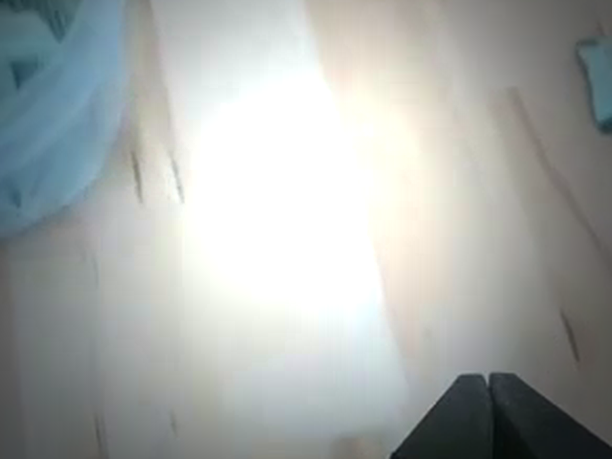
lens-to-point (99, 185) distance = 7.4 in.
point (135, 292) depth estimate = 6.9 in.
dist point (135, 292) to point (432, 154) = 3.4 in.
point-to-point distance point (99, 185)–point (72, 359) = 1.8 in.
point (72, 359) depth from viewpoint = 6.7 in.
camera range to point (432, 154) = 7.4 in.
